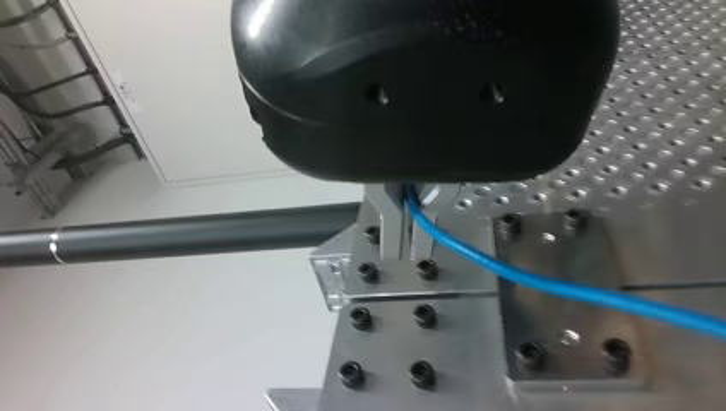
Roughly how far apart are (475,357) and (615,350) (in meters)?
0.053

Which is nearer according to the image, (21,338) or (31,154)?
(21,338)

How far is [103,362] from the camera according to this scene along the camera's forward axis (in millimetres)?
1222

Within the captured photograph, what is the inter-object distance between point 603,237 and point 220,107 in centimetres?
145.7

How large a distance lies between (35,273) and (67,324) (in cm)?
32.6

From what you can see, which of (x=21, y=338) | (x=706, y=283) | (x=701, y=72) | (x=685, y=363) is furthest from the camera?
(x=21, y=338)

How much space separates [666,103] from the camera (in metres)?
0.333

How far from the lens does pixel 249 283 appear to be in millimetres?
1333

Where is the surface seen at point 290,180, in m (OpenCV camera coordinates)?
(-0.252, -0.132, 1.661)

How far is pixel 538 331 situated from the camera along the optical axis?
8.28 inches

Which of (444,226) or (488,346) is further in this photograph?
(444,226)

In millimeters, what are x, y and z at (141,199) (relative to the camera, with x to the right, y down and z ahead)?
(-766, -75, 1756)

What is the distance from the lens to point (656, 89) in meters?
0.352

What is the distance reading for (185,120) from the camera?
159.9 centimetres

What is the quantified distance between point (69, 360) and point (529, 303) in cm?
132.5

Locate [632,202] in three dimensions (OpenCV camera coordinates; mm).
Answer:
(135, -10, 267)

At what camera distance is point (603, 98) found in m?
0.353

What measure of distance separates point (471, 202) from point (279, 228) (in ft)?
0.470

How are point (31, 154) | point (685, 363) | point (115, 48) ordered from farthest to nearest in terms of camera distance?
1. point (31, 154)
2. point (115, 48)
3. point (685, 363)

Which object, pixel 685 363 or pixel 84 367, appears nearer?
pixel 685 363

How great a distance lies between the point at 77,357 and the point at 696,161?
135.4cm

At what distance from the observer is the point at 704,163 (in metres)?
0.280

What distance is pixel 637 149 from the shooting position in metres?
0.304
